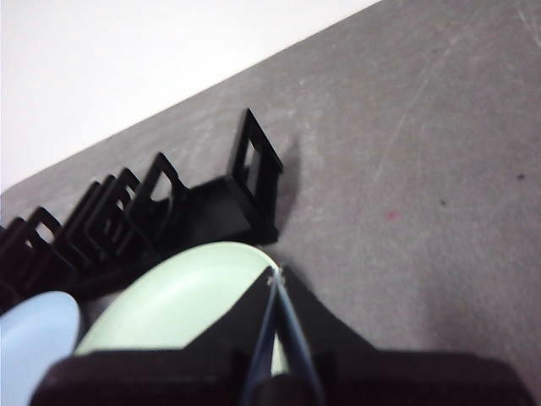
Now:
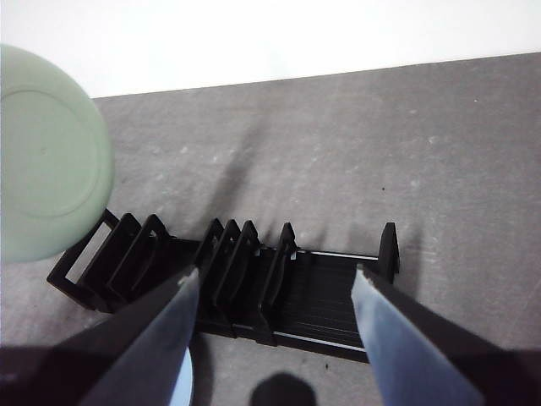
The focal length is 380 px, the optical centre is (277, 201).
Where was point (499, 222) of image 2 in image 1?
[361, 103]
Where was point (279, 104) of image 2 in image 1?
[177, 116]
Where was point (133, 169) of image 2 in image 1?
hidden
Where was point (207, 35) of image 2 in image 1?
[101, 81]
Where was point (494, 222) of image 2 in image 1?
[357, 104]
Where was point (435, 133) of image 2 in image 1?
[304, 77]
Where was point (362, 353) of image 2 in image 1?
[245, 231]
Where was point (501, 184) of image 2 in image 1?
[360, 81]
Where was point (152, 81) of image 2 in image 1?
[65, 145]
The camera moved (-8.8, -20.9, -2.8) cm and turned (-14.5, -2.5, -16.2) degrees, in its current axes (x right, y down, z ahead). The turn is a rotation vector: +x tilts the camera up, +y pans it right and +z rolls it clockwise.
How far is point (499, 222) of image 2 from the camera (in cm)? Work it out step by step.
In image 1: (361, 103)
Lens distortion: small
Without the rotation = (361, 103) rotated by (14.5, 2.5, 16.2) degrees = (429, 25)
Parallax in y = 25 - 222 = -197 px
Pixels from centre = 25 - 201 = -176 px
Depth = (focal length × move down - pixels from centre × move ahead) / parallax = (380 × (-20.9) - (-176) × (-2.8)) / (-197) = (-7942 - 492.8) / (-197) = -8434.8 / (-197) = 42.8 cm
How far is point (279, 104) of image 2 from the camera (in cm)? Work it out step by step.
In image 1: (177, 116)
Lens distortion: small
Without the rotation = (177, 116) rotated by (14.5, 2.5, 16.2) degrees = (229, -17)
Parallax in y = -17 - 104 = -121 px
Pixels from centre = -17 - 201 = -218 px
Depth = (focal length × move down - pixels from centre × move ahead) / parallax = (380 × (-20.9) - (-218) × (-2.8)) / (-121) = (-7942 - 610.4) / (-121) = -8552.4 / (-121) = 70.7 cm
